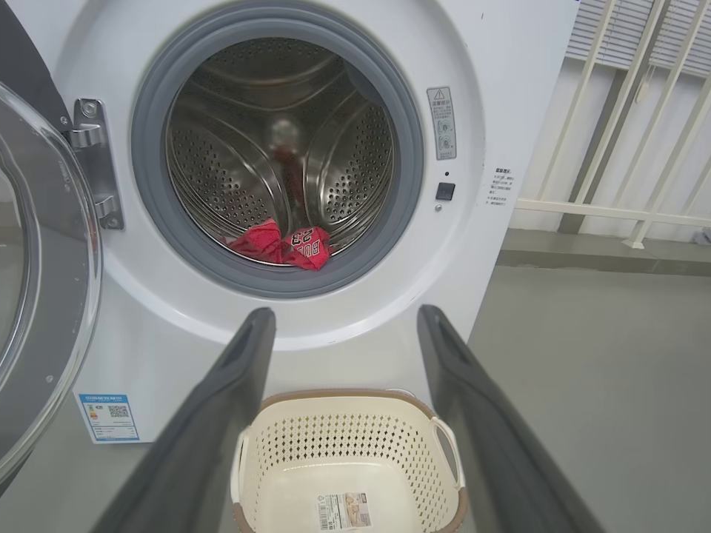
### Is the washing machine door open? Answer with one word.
Yes

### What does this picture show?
A gripper is positioned in front of an open white front-loading washing machine with red fabric in its drum and an empty cream basket on the floor below.

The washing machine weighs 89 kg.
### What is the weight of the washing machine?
89 kg

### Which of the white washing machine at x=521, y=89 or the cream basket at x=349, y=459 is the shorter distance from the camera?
The white washing machine.

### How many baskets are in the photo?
One

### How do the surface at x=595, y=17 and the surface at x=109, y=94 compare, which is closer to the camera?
The surface at x=109, y=94.

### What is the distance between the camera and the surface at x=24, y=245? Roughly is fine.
Around 29cm.

